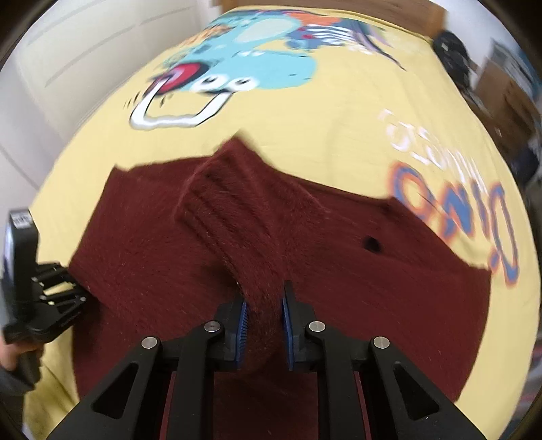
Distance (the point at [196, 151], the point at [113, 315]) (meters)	0.234
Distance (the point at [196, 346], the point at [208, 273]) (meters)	0.112
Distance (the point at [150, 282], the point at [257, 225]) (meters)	0.116
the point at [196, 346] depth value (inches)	2.4
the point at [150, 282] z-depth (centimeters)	16.9
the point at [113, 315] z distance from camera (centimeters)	15.8
